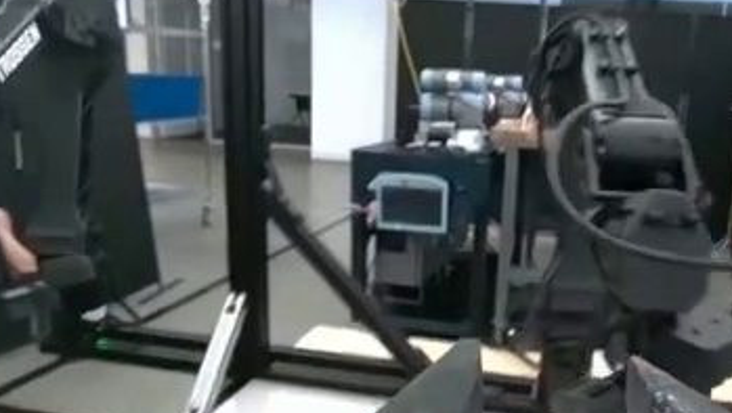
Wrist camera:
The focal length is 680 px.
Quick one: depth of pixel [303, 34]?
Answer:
I'd estimate 222.2 in.
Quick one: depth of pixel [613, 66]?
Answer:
I'd estimate 23.7 in.
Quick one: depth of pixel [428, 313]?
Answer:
I'd estimate 120.2 in.
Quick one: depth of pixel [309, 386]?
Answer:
I'd estimate 30.5 in.
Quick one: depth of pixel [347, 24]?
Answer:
I'd estimate 218.6 in.
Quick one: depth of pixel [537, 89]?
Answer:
I'd estimate 28.0 in.
